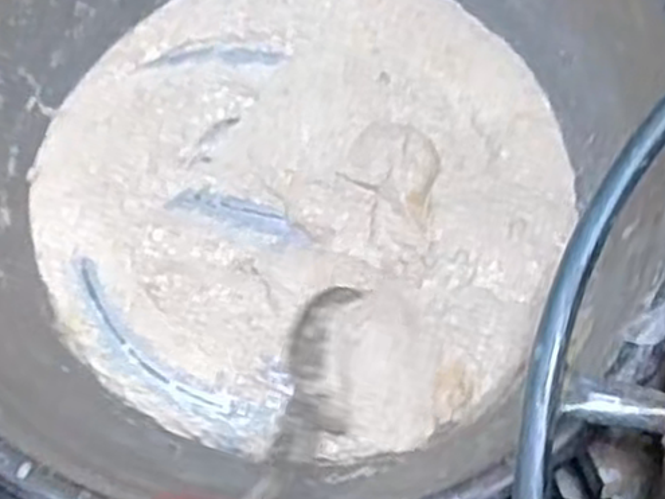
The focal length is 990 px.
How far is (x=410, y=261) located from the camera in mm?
805

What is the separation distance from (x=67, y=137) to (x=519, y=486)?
0.538 meters

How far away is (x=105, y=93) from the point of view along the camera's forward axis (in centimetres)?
87.9

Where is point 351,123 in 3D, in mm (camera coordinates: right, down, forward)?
(17, -108, 847)

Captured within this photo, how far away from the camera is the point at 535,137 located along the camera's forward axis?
0.837m

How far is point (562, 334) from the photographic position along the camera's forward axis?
49.9cm

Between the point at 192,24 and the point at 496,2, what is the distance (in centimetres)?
27.3

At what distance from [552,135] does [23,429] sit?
48.2cm

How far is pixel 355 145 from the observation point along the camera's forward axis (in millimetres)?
834

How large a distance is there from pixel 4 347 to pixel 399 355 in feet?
0.964

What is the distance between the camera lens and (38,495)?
598 mm

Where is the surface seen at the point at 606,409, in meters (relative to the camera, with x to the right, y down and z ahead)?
(0.136, 0.079, 0.485)

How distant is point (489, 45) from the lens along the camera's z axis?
867 millimetres

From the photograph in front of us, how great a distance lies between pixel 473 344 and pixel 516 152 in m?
0.176

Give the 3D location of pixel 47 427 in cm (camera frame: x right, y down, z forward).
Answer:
(-18.8, 11.7, 66.0)

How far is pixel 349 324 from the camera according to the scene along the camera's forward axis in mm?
762

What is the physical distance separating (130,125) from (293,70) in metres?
0.150

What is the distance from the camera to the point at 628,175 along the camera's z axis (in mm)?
531
